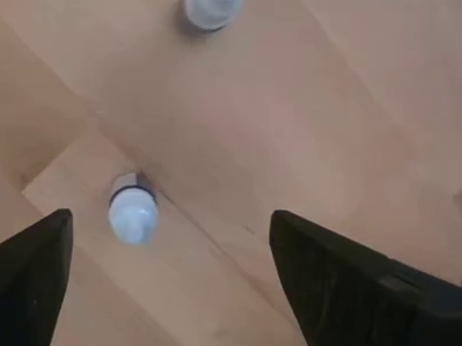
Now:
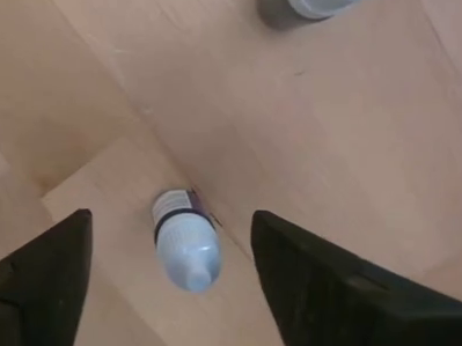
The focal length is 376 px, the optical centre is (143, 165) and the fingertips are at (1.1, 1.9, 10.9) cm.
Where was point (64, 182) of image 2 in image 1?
[39, 176]
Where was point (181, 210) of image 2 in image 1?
[127, 186]
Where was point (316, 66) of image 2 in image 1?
[227, 63]
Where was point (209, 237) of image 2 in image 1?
[148, 204]
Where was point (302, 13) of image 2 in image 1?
[201, 26]
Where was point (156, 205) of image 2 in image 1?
[115, 187]
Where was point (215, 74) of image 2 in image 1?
[149, 77]
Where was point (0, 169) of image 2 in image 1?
out of view
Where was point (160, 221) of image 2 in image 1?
[112, 196]
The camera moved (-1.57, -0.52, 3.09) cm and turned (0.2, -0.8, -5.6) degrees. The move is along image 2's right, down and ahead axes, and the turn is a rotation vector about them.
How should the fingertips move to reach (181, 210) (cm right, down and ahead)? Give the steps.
Match in image 1: (127, 186)
Lens distortion: small
With the camera's turn undone = (127, 186) rotated by (-0.2, 0.8, 5.6) degrees = (130, 186)
Shift in x = 130 - 181 = -51 px
Pixels from centre = 130 - 143 = -13 px
Depth = (focal length * move right - pixels from centre * move ahead) / shift = (376 * (-1.57) - (-13) * 3.09) / (-51) = (-590.32 - (-40.17)) / (-51) = -550.15 / (-51) = 10.8 cm
Right of the camera = (x - centre x) * depth / focal length = (181 - 143) * 10.8 / 376 = 1.1 cm
Down from the camera = (y - centre y) * depth / focal length = (210 - 165) * 10.8 / 376 = 1.3 cm
From the fingertips = (right, down, depth) - fingertips = (1.1, 1.3, 10.8) - (1.1, 1.9, 10.9) = (0.0, -0.6, -0.1) cm
Between the fingers? yes
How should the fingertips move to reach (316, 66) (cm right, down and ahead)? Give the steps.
Match in image 1: (227, 63)
Lens distortion: small
With the camera's turn undone = (227, 63) rotated by (-0.2, 0.8, 5.6) degrees = (242, 73)
Shift in x = 242 - 316 = -74 px
Pixels from centre = 242 - 143 = 99 px
Depth = (focal length * move right - pixels from centre * move ahead) / shift = (376 * (-1.57) - 99 * 3.09) / (-74) = (-590.32 - 305.91) / (-74) = -896.23 / (-74) = 12.1 cm
Right of the camera = (x - centre x) * depth / focal length = (316 - 143) * 12.1 / 376 = 5.6 cm
Down from the camera = (y - centre y) * depth / focal length = (66 - 165) * 12.1 / 376 = -3.2 cm
From the fingertips = (right, down, depth) - fingertips = (5.6, -3.2, 12.1) - (1.1, 1.9, 10.9) = (4.5, -5.1, 1.2) cm
Between the fingers? no
